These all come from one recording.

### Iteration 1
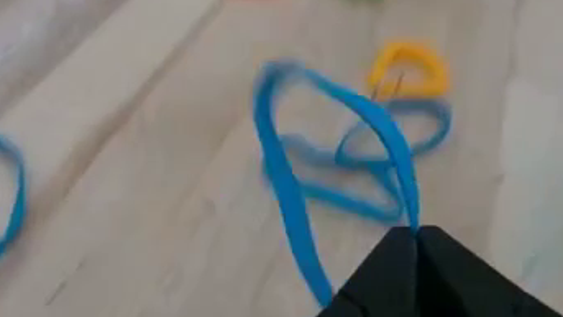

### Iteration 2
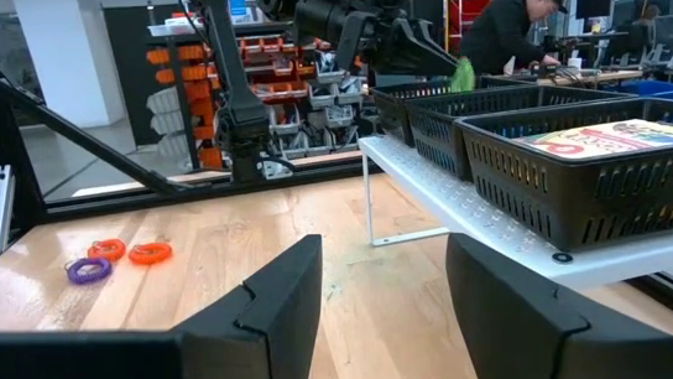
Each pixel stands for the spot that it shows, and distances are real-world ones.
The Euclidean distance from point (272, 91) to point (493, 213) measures 2209mm.
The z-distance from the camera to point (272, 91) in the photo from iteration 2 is 2328mm.
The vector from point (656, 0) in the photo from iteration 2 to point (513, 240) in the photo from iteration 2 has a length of 6050mm.
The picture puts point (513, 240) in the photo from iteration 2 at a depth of 220mm.
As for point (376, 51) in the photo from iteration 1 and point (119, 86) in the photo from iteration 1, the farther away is point (376, 51) in the photo from iteration 1.
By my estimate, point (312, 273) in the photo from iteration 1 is 233mm from the camera.
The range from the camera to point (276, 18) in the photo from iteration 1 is 341mm.
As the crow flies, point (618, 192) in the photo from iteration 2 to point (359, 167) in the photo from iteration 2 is 603mm.
